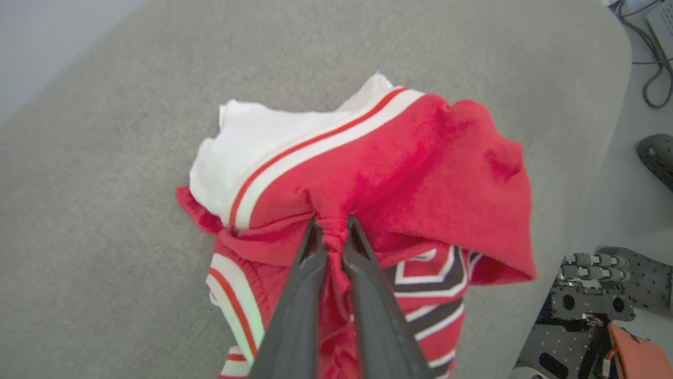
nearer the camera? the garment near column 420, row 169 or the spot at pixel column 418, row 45 Closer: the garment near column 420, row 169
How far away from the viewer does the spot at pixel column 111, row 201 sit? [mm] Somewhere near 189 mm.
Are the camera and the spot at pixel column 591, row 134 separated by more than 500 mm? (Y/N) N.
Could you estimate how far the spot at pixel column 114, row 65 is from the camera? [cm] The spot at pixel column 114, row 65 sits about 22.8 cm away.
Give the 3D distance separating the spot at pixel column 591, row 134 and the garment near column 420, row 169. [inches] They're about 11.3 in apart.
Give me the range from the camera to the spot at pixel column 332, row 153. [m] It's roughly 0.116 m from the lens.
